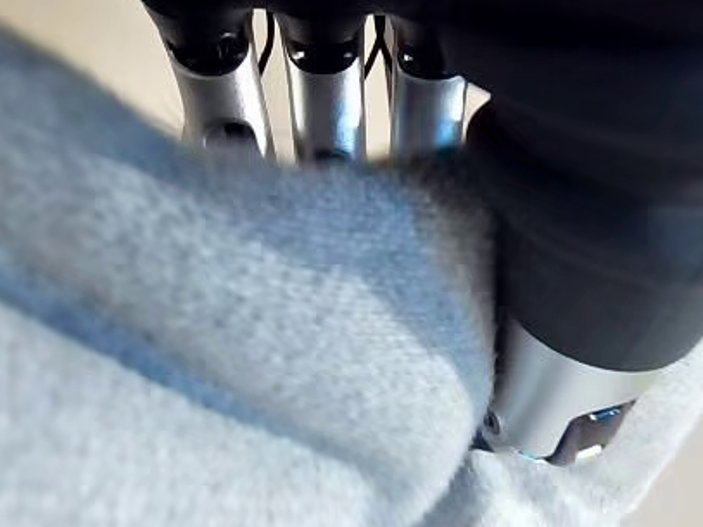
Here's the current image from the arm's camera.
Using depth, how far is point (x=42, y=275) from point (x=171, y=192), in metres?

Somewhere around 0.02 meters.

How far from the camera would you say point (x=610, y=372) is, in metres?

It's about 0.07 meters away.

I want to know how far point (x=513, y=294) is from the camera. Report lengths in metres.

Around 0.07 meters.

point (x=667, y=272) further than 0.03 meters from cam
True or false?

true

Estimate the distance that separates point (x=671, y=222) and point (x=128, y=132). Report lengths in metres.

About 0.07 meters.

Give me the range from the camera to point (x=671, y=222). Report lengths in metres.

The camera is 0.06 meters from point (x=671, y=222).

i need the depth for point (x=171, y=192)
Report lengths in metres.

0.07 meters from the camera.

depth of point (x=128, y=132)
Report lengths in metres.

The depth is 0.08 meters.

